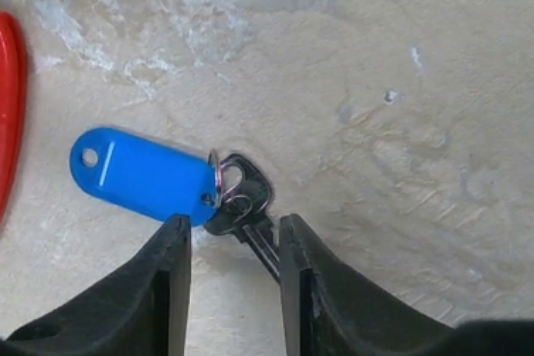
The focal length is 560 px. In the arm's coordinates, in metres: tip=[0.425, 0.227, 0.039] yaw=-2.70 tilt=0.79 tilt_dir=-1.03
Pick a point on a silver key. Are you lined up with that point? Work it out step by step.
Silver key: pixel (244, 216)
Where the gripper would land if lowered vertically: (242, 211)
Offset right in the image ≈ 0.000 m
Offset up in the image ≈ -0.002 m
Image right, in the arm's axes = (cos(yaw), sin(yaw)) = (cos(-2.70), sin(-2.70)) = (-0.904, -0.427)
Image up, in the arm's axes = (-sin(yaw), cos(yaw)) = (0.427, -0.904)
Move = offset right × image right + offset up × image up = 0.000 × (-0.904, -0.427) + (-0.002) × (0.427, -0.904) = (-0.001, 0.002) m
Goal = tip + move = (0.425, 0.227) + (-0.001, 0.002) = (0.424, 0.229) m
Length of the move = √((-0.001)² + 0.002²) = 0.002 m
Lined up (within 0.02 m)? 0.002 < 0.02, so yes
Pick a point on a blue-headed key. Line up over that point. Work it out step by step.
Blue-headed key: pixel (159, 180)
Where the gripper would land if lowered vertically: (242, 211)
Offset right in the image ≈ -0.026 m
Offset up in the image ≈ 0.009 m
Image right, in the arm's axes = (cos(yaw), sin(yaw)) = (cos(-2.70), sin(-2.70)) = (-0.904, -0.427)
Image up, in the arm's axes = (-sin(yaw), cos(yaw)) = (0.427, -0.904)
Move = offset right × image right + offset up × image up = -0.026 × (-0.904, -0.427) + 0.009 × (0.427, -0.904) = (0.027, 0.003) m
Goal = tip + move = (0.425, 0.227) + (0.027, 0.003) = (0.452, 0.230) m
Length of the move = √(0.027² + 0.003²) = 0.027 m
Already lined up (within 0.02 m)? 0.027 ≥ 0.02, so no
